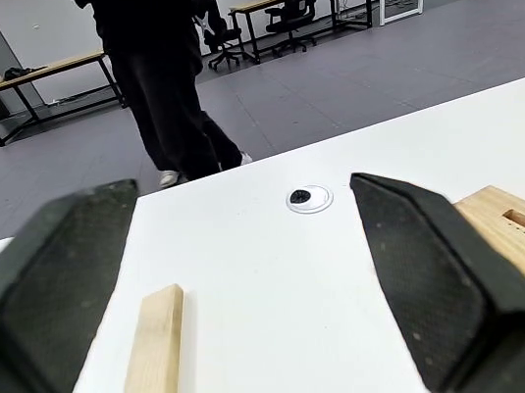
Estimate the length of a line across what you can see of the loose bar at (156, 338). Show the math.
Physical size ≈ 4.4 cm
Opposite edges: (135, 337), (180, 340)
Size in pixels = √((180 − 135)² + (340 − 337)²) = 45 px
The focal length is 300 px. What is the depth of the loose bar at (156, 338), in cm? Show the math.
Depth = focal length × physical size / size in pixels = 300 × 4.4 / 45 = 29.3 cm
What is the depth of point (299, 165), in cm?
46.0
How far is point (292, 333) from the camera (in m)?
0.25
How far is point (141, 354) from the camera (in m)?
0.26
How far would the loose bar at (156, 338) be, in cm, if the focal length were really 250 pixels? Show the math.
Depth = focal length × physical size / size in pixels = 250 × 4.4 / 45 = 24.4 cm
